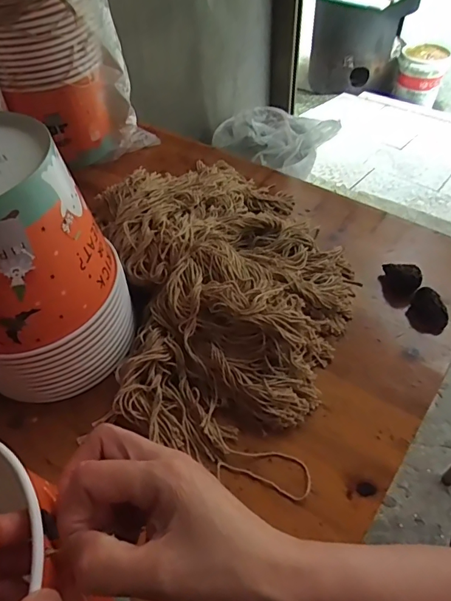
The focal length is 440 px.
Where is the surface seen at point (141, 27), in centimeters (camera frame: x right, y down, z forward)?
(-19.2, -62.5, 100.4)

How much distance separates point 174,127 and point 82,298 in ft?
3.17

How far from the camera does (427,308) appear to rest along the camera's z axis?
45.3 centimetres

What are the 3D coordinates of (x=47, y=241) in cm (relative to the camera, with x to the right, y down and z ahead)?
(-12.9, -4.2, 31.8)

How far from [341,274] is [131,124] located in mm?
383

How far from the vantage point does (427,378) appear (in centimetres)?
41.6

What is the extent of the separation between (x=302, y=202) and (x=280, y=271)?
0.17m

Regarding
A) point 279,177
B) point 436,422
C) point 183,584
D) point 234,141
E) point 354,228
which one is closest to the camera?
point 183,584

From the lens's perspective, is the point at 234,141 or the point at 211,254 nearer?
the point at 211,254

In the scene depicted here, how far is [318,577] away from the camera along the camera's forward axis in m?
0.23

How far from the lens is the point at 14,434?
39.8cm

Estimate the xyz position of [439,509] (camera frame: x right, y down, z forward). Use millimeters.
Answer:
(469, 458, 963)

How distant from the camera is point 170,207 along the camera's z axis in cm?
48.4

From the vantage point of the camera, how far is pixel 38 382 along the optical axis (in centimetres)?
40.2

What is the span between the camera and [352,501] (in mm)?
355

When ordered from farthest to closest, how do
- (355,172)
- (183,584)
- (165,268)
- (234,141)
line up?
1. (355,172)
2. (234,141)
3. (165,268)
4. (183,584)

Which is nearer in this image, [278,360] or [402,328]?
[278,360]

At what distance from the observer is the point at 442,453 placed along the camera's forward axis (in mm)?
1041

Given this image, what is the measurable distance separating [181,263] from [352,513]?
27.2cm

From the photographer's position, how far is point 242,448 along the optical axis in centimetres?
38.7

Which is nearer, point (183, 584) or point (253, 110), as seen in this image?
point (183, 584)

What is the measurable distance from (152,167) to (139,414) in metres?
0.40

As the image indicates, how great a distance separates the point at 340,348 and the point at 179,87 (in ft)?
3.22
